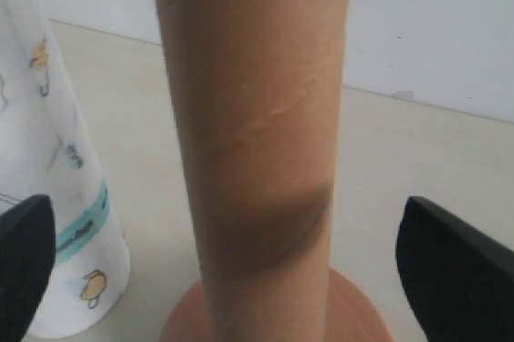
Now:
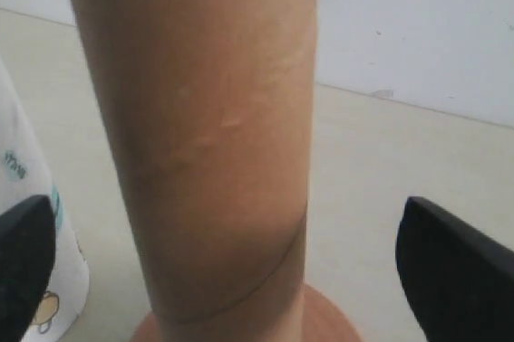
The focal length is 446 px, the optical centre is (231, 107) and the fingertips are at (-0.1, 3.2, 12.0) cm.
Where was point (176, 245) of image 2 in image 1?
[226, 211]
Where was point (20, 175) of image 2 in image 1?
[78, 165]
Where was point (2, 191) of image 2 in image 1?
[64, 178]
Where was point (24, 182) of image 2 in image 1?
[81, 171]
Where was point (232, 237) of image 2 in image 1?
[272, 205]
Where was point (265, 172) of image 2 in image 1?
[301, 150]
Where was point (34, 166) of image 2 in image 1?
[88, 159]
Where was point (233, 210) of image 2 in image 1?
[275, 182]
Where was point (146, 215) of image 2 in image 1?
[203, 187]
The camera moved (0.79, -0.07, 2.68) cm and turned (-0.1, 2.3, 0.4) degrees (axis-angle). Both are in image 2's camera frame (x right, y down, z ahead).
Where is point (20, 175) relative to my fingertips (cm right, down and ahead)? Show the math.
Match in image 1: (78, 165)
Lens distortion: small
Corrected for the turn = (78, 165) rotated by (0.1, -2.3, -0.4) degrees = (58, 166)
Shift in x = 58 - 20 = 38 px
Pixels from centre = 58 - 231 = -173 px
Depth = (focal length × move right - pixels from centre × move ahead) / shift = (446 × 0.79 - (-173) × 2.68) / 38 = (352.34 - (-463.64)) / 38 = 815.98 / 38 = 21.5 cm
Right of the camera = (x - centre x) × depth / focal length = (20 - 231) × 21.5 / 446 = -10.2 cm
Down from the camera = (y - centre y) × depth / focal length = (175 - 107) × 21.5 / 446 = 3.3 cm
Offset = (right, down, depth) - fingertips = (-10.2, 3.3, 21.5) - (-0.1, 3.2, 12.0) = (-10.1, 0.1, 9.5) cm
Between the fingers? no
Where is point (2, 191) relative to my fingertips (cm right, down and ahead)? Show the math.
Match in image 1: (64, 178)
Lens distortion: small
Corrected for the turn = (64, 178) rotated by (0.1, -2.3, -0.4) degrees = (44, 180)
Shift in x = 44 - 2 = 42 px
Pixels from centre = 44 - 231 = -187 px
Depth = (focal length × move right - pixels from centre × move ahead) / shift = (446 × 0.79 - (-187) × 2.68) / 42 = (352.34 - (-501.16)) / 42 = 853.5 / 42 = 20.3 cm
Right of the camera = (x - centre x) × depth / focal length = (2 - 231) × 20.3 / 446 = -10.4 cm
Down from the camera = (y - centre y) × depth / focal length = (191 - 107) × 20.3 / 446 = 3.8 cm
Offset = (right, down, depth) - fingertips = (-10.4, 3.8, 20.3) - (-0.1, 3.2, 12.0) = (-10.3, 0.6, 8.3) cm
Between the fingers? no
